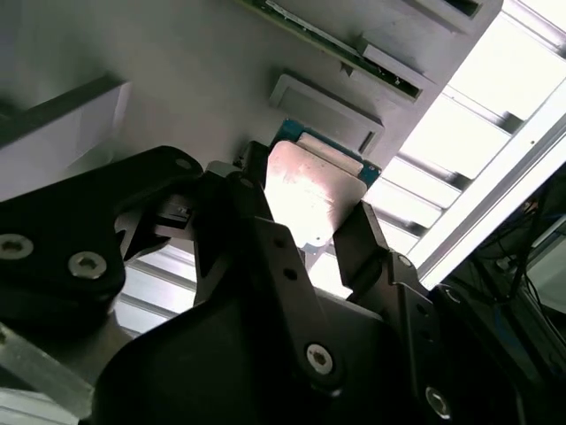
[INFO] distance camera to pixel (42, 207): 7.3 cm
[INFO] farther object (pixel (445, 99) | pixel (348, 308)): pixel (445, 99)
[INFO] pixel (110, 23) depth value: 16.4 cm
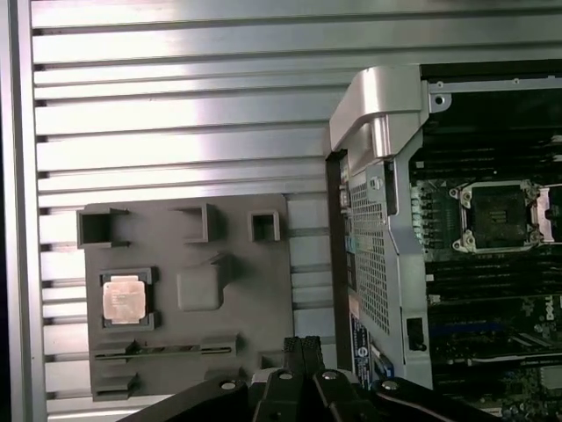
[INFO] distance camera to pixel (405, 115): 21.8 cm
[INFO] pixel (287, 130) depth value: 38.5 cm
